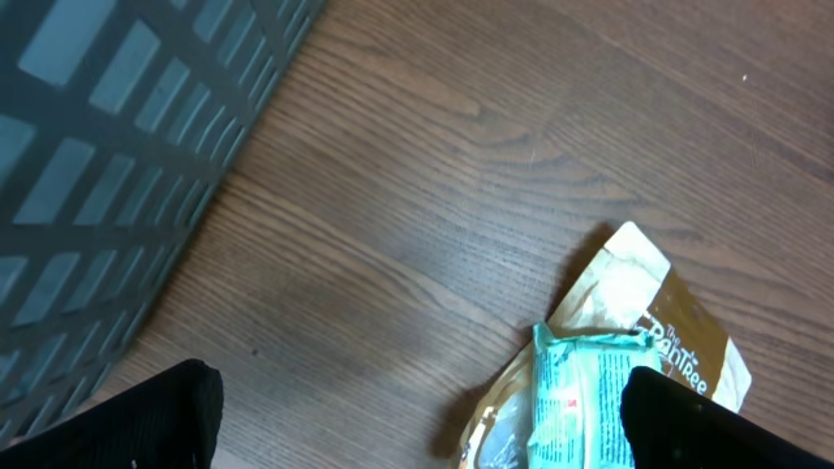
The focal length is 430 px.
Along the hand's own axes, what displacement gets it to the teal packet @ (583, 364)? 9.8 centimetres right; 10.7 centimetres down; 12.1 centimetres forward
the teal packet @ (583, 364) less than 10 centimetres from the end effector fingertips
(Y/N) N
